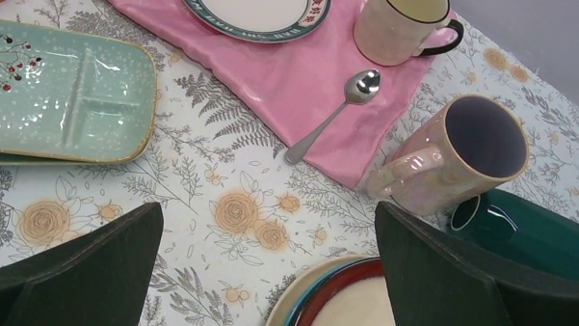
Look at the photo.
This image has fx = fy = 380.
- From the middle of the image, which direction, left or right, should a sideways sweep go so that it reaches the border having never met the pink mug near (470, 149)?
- left
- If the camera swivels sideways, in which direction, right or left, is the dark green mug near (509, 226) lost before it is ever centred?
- left
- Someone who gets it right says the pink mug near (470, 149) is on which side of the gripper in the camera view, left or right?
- right
